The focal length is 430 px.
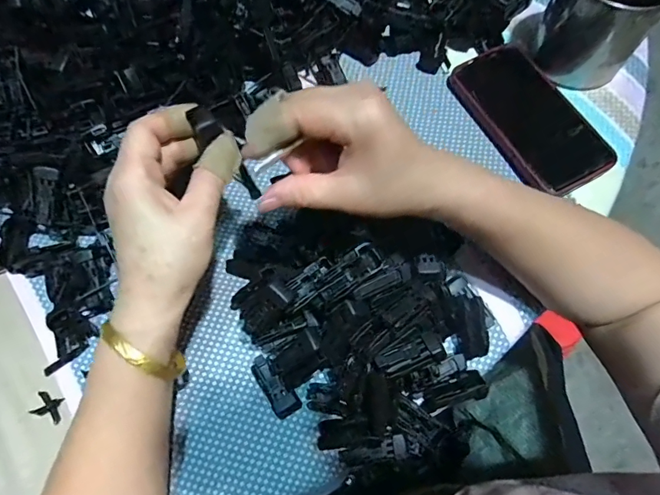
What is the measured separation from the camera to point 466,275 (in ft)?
1.159

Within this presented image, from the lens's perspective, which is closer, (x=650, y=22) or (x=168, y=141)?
(x=168, y=141)

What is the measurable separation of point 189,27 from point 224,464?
1.138ft

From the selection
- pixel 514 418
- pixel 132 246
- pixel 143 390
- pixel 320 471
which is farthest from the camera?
pixel 514 418

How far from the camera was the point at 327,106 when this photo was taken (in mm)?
221

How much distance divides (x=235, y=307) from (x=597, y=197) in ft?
1.185

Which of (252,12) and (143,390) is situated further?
(252,12)

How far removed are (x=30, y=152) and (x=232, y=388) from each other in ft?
0.796

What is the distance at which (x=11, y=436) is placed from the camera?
0.317 m

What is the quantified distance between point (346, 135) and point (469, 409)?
1.441 feet

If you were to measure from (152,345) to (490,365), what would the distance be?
24.6 centimetres

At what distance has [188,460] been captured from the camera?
0.306 m

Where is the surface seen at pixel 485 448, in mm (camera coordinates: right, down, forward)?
(197, 256, 527)

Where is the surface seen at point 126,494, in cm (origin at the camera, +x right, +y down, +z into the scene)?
(-12.5, 15.2, 25.7)

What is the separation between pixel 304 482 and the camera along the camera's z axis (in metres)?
0.301

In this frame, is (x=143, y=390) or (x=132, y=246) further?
(x=143, y=390)

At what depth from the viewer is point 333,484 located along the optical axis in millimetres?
300

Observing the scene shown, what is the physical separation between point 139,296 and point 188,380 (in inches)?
4.83

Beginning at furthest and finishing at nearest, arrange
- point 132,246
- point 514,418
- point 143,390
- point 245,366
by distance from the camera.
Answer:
point 514,418 > point 245,366 > point 143,390 > point 132,246

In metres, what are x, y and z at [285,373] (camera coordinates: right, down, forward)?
(-0.033, 0.095, 0.316)

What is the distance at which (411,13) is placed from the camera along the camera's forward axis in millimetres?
418

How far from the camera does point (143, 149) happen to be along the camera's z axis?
24.5 cm

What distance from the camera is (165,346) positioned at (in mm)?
244
